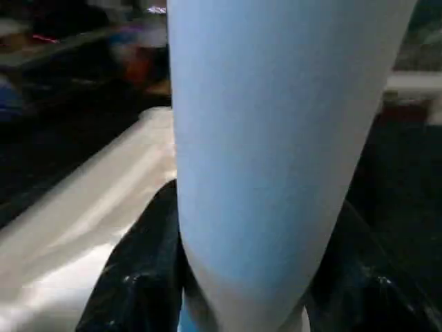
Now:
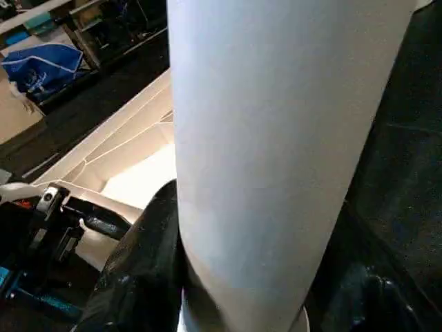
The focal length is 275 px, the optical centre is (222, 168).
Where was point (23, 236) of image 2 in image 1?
out of view
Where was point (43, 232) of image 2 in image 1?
out of view
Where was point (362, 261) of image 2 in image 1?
on the gripper
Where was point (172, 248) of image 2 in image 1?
on the gripper
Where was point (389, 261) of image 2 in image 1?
on the gripper
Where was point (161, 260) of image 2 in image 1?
on the gripper
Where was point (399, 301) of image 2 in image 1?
on the gripper
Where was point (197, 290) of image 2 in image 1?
on the gripper
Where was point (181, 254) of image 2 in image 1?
on the gripper
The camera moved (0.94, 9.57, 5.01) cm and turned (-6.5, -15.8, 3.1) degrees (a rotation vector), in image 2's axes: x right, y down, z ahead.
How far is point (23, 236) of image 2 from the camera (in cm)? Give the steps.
In image 1: out of view, so can't triangulate
Depth by eye ≈ 20.4 cm
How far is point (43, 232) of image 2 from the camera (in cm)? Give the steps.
In image 1: out of view, so can't triangulate
Depth by eye ≈ 20.6 cm
